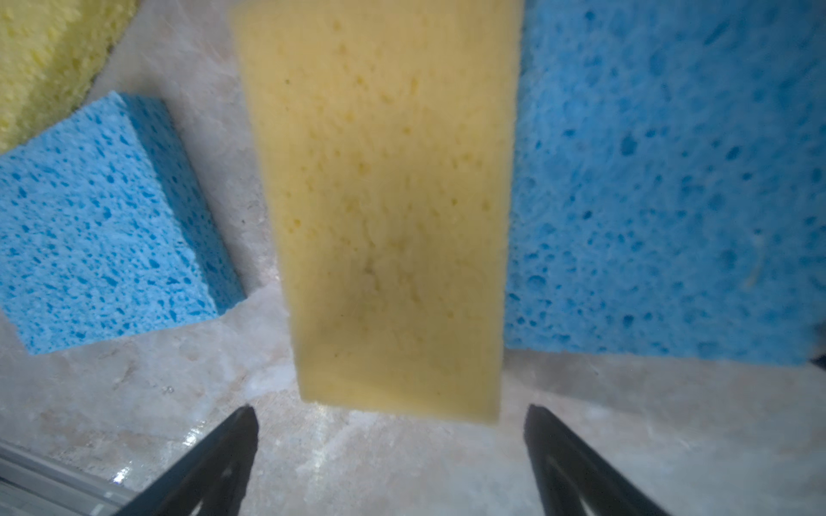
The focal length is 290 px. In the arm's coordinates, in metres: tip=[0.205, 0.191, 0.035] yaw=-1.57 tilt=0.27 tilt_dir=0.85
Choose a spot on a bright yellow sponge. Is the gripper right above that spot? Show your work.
Bright yellow sponge: pixel (58, 36)
Going straight down, the gripper lands at: (401, 404)
Offset right in the image ~ -0.111 m
Offset up in the image ~ 0.112 m
Image right, in the arm's axes = (cos(yaw), sin(yaw)) = (cos(-1.57), sin(-1.57)) = (0.001, -1.000)
Image up, in the arm's axes = (-sin(yaw), cos(yaw)) = (1.000, 0.001)
Move = offset right * image right + offset up * image up = -0.111 * (0.001, -1.000) + 0.112 * (1.000, 0.001) = (0.112, 0.111) m
Goal = tip + move = (0.205, 0.191) + (0.112, 0.111) = (0.317, 0.302) m
Length of the move = sqrt(0.112**2 + 0.111**2) = 0.158 m
Lined up (within 0.02 m)? 0.158 >= 0.02, so no
